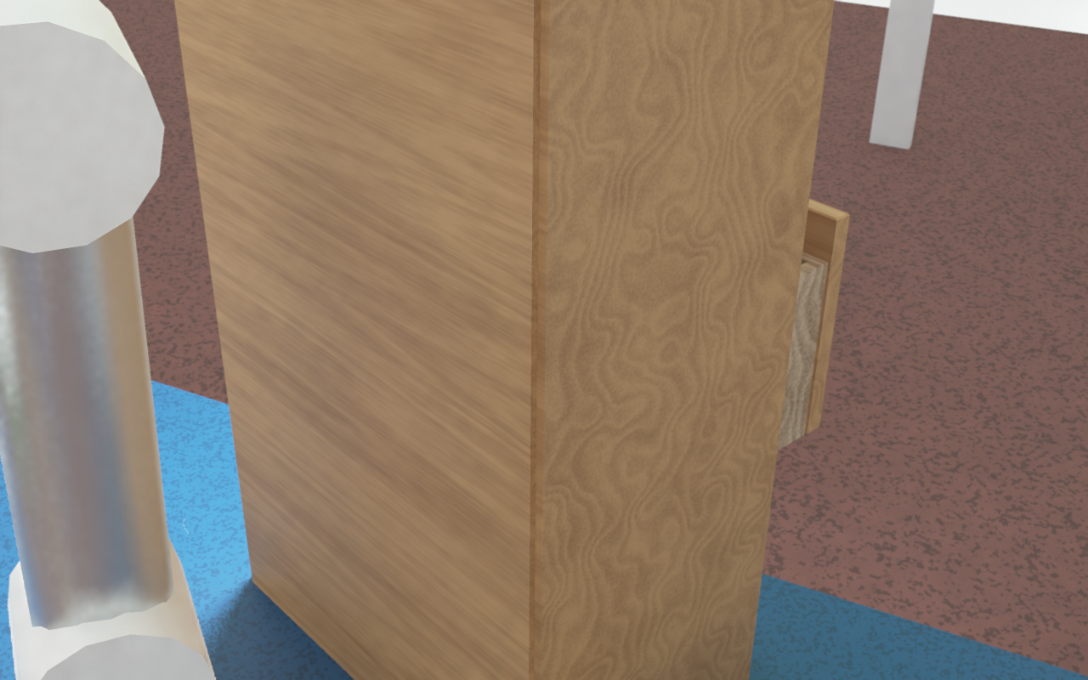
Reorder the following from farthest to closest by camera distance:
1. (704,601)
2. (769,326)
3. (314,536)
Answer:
(314,536) > (704,601) > (769,326)

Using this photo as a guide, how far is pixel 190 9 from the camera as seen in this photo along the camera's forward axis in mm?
683

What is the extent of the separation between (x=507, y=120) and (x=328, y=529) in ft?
1.155

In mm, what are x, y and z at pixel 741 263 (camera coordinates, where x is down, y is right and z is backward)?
(-37, 97, -623)

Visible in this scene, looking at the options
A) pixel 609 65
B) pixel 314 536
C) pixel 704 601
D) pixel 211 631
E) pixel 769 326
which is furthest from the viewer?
pixel 211 631

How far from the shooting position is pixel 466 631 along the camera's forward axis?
68.0 cm

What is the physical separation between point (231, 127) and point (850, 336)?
7.025ft

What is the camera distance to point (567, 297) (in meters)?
0.543

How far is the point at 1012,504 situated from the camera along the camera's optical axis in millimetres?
2169

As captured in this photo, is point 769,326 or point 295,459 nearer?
point 769,326

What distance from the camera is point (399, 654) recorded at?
0.753 m

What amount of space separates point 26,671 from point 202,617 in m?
0.242

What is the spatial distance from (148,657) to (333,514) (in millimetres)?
156

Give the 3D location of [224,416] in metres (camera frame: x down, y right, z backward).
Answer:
(0.065, -0.273, -1.083)

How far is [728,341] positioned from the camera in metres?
0.642

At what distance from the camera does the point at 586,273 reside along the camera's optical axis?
546 mm

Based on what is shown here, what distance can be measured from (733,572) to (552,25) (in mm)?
381

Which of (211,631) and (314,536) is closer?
(314,536)

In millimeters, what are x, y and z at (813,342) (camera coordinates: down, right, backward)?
(2, 157, -736)

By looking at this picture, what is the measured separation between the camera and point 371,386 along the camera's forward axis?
2.194 feet

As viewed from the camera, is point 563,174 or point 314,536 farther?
point 314,536

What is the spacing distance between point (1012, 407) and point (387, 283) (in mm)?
2066

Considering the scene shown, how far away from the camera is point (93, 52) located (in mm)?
487
